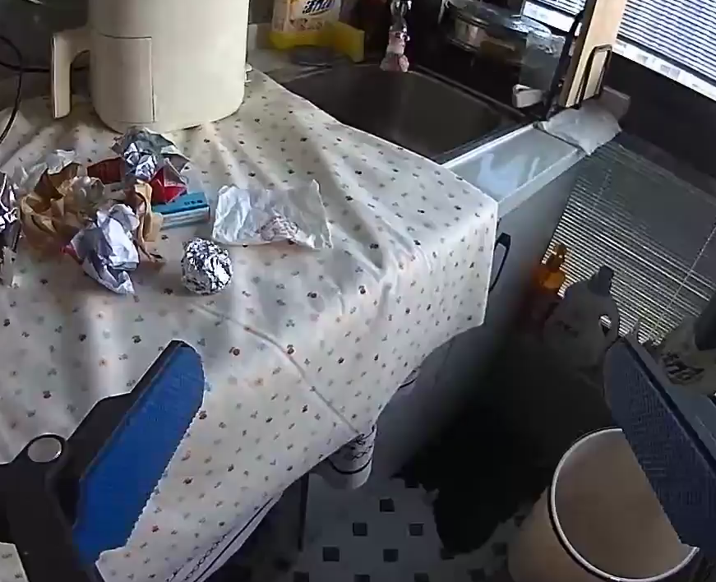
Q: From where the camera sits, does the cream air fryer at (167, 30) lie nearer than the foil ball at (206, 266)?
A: No
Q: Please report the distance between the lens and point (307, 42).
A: 85.8 cm
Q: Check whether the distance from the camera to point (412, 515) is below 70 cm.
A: No
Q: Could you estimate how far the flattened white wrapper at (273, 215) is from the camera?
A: 48.4 cm
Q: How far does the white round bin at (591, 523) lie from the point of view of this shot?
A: 71.5 cm
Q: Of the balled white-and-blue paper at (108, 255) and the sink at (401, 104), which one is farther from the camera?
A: The sink
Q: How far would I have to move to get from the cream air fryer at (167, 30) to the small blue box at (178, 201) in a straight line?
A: 21.2 cm
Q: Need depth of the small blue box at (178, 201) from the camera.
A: 46.3 cm
